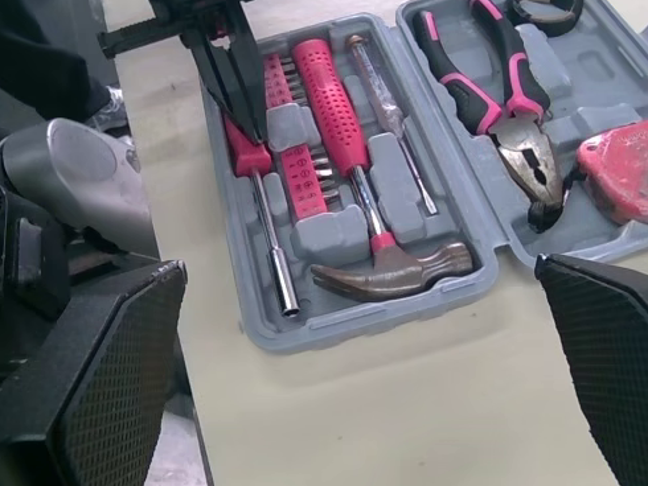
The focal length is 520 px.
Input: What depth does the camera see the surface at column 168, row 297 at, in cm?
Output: 9.3 centimeters
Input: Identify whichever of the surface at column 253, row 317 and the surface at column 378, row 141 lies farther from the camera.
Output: the surface at column 378, row 141
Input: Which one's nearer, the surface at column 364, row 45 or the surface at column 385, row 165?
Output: the surface at column 385, row 165
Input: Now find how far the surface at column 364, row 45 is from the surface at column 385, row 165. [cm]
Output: 9.4 centimeters
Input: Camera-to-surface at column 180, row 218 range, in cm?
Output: 29.1 centimeters
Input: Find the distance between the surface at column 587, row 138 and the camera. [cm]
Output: 27.5 centimeters
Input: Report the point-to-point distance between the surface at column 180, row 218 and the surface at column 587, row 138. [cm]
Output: 22.3 centimeters
